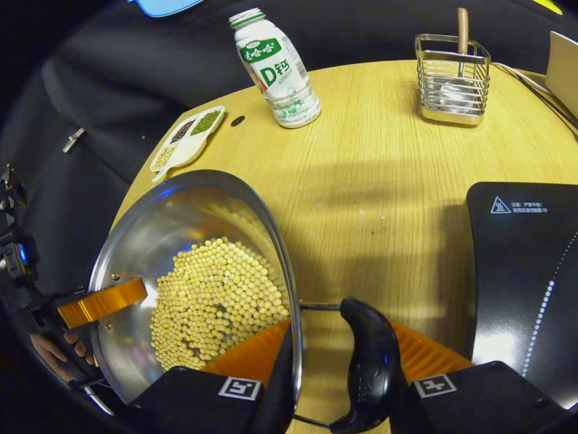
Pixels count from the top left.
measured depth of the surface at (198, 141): 35.4 cm
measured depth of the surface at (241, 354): 9.4 cm
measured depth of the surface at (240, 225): 19.4 cm
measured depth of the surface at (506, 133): 16.1 cm
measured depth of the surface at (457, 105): 17.3 cm
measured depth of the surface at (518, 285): 7.4 cm
